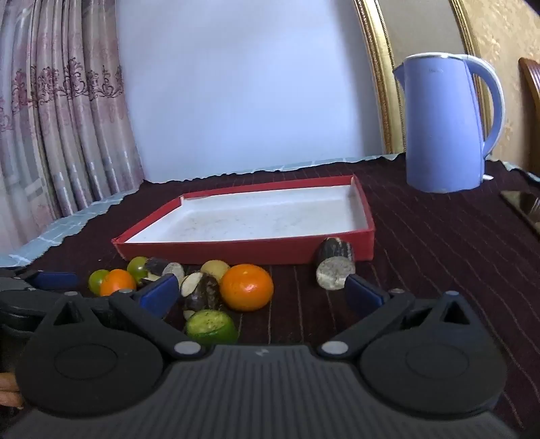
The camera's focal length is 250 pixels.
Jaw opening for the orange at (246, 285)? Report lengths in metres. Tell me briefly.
0.042 meters wide.
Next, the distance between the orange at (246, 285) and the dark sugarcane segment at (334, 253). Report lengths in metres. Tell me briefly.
My estimate is 0.073 meters.
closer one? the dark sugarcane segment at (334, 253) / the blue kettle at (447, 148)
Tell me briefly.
The dark sugarcane segment is in front.
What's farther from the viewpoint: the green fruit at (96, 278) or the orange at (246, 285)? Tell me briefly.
Farther: the green fruit
